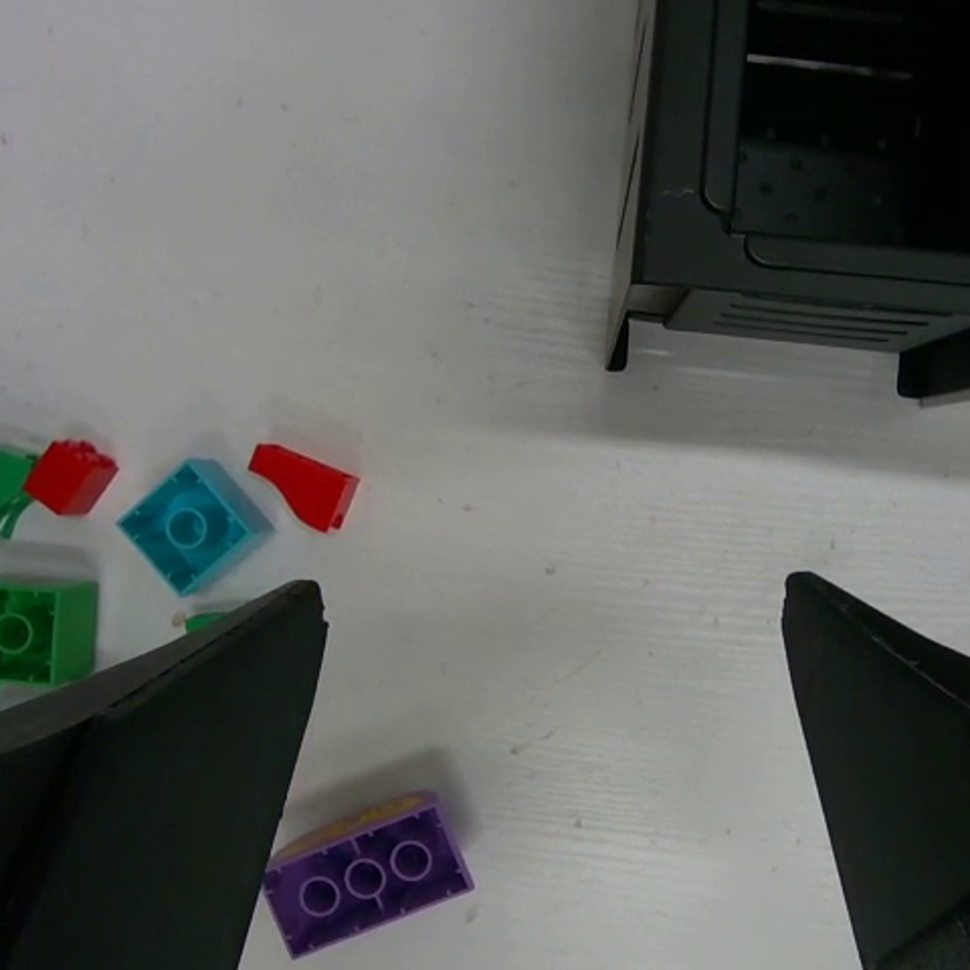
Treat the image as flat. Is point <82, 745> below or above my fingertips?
below
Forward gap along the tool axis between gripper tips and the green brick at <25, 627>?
5.1 cm
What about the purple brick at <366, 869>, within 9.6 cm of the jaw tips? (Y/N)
N
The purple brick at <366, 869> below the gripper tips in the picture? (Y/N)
Y
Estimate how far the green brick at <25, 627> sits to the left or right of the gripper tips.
left 17.6 cm
